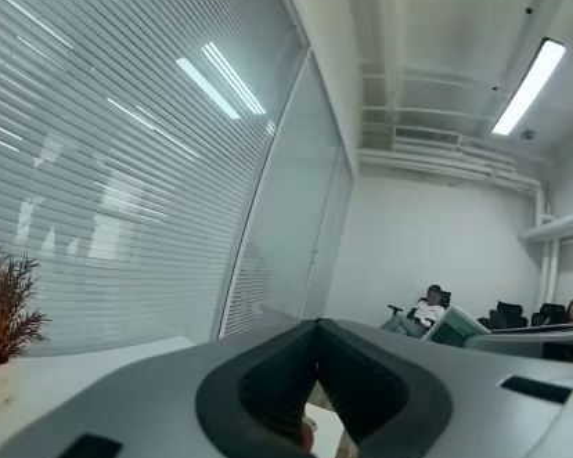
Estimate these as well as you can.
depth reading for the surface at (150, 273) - 587mm
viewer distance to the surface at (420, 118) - 2360mm
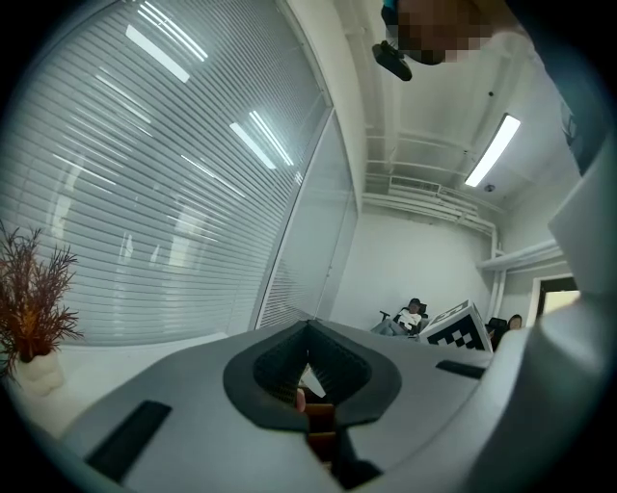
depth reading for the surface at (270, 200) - 640mm
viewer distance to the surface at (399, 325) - 1654mm
